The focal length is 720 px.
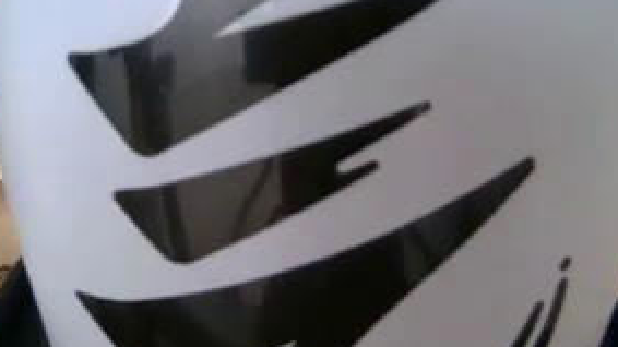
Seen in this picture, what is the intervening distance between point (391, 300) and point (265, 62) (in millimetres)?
23

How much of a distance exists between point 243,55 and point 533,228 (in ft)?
0.096

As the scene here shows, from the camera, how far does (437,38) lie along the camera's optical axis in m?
0.057

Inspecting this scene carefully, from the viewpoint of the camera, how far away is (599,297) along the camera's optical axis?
0.238ft

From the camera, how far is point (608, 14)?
2.42 inches

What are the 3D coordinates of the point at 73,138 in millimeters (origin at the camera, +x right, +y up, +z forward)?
(-21, 3, 61)

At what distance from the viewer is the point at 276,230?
0.060 meters

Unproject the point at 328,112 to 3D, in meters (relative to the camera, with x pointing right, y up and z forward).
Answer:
(0.001, 0.005, 0.057)

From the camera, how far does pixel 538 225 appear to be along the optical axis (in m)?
0.064

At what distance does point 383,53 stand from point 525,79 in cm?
1.2

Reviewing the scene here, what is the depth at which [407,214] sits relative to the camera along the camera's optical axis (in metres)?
0.061

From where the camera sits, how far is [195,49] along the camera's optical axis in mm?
56

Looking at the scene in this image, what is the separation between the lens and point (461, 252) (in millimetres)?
63

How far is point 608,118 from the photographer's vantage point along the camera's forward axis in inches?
2.51

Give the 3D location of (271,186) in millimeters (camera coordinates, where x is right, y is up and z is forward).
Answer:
(-3, -1, 59)

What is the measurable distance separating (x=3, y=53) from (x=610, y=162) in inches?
2.20

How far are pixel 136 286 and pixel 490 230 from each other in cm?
3.2
